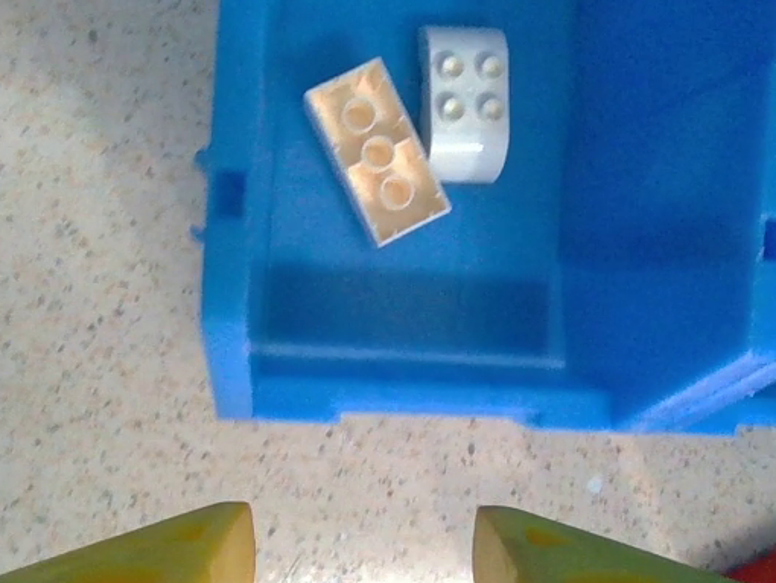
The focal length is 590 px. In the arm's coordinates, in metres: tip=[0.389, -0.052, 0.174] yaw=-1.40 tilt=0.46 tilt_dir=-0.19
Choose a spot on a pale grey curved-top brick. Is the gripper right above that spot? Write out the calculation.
Pale grey curved-top brick: at (464, 102)
Going straight down, the gripper lands at: (310, 408)
Offset right in the picture ≈ 0.063 m
Offset up in the picture ≈ 0.113 m
Picture right, in the arm's axes = (cos(yaw), sin(yaw)) = (cos(-1.40), sin(-1.40)) = (0.170, -0.985)
Picture up, in the arm's axes = (-sin(yaw), cos(yaw)) = (0.985, 0.170)
Move = offset right × picture right + offset up × picture up = 0.063 × (0.170, -0.985) + 0.113 × (0.985, 0.170) = (0.122, -0.043) m
Goal = tip + move = (0.389, -0.052) + (0.122, -0.043) = (0.511, -0.095) m
Length of the move = √(0.122² + (-0.043)²) = 0.129 m
Lined up (within 0.02 m)? 0.129 ≥ 0.02, so no
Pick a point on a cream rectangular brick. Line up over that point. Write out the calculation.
Cream rectangular brick: at (378, 154)
Going straight down, the gripper lands at: (310, 408)
Offset right in the picture ≈ 0.029 m
Offset up in the picture ≈ 0.091 m
Picture right, in the arm's axes = (cos(yaw), sin(yaw)) = (cos(-1.40), sin(-1.40)) = (0.170, -0.985)
Picture up, in the arm's axes = (-sin(yaw), cos(yaw)) = (0.985, 0.170)
Move = offset right × picture right + offset up × picture up = 0.029 × (0.170, -0.985) + 0.091 × (0.985, 0.170) = (0.095, -0.013) m
Goal = tip + move = (0.389, -0.052) + (0.095, -0.013) = (0.484, -0.065) m
Length of the move = √(0.095² + (-0.013)²) = 0.096 m
Lined up to begin with (within 0.02 m)? 0.096 ≥ 0.02, so no
